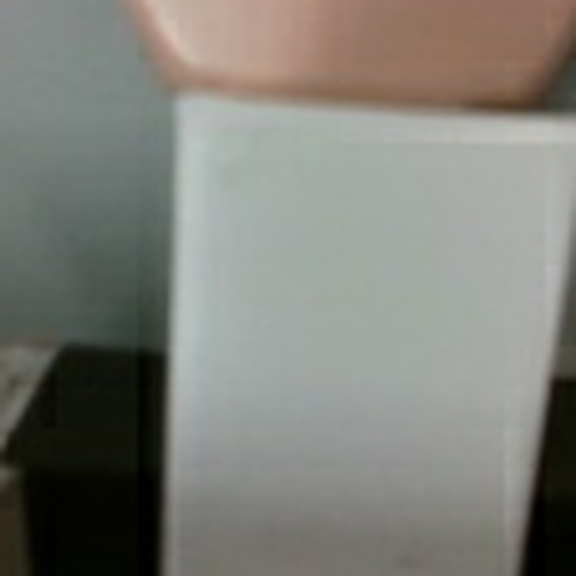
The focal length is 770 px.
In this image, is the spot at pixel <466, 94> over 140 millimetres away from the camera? No.
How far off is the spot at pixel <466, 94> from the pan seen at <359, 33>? 12 millimetres.
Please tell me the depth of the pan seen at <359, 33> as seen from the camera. 71 millimetres.
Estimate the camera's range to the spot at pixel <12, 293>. 96 millimetres.
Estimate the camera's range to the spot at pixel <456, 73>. 73 millimetres.
